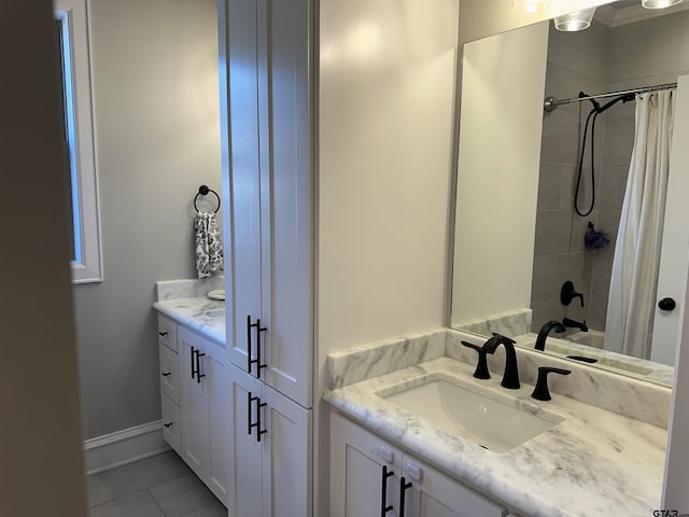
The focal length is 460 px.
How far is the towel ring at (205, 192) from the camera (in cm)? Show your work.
Endpoints: (200, 185), (216, 213)
Physical span ≈ 19.8 cm
Span in the image = √((216 - 200)² + (213 - 185)²) = 32 px
Depth = focal length · physical span / span in the image = 460 · 19.8 / 32 = 284.6 cm
